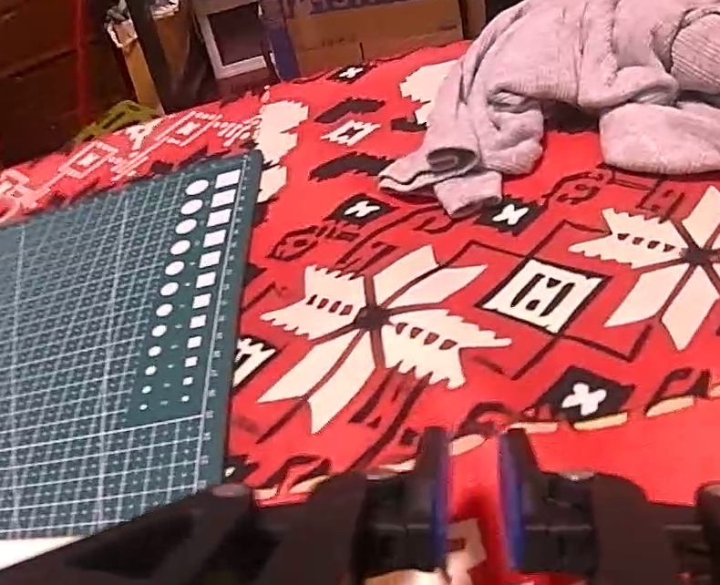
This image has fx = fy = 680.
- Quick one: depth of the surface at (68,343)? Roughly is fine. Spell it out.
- thirty centimetres
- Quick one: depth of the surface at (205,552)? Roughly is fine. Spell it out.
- seven centimetres
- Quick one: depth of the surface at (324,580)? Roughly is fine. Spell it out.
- seven centimetres
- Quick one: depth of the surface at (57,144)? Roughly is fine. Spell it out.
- one hundred seventy-three centimetres
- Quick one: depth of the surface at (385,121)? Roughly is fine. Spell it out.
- thirty-eight centimetres
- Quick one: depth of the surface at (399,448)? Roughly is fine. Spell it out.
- twenty-one centimetres
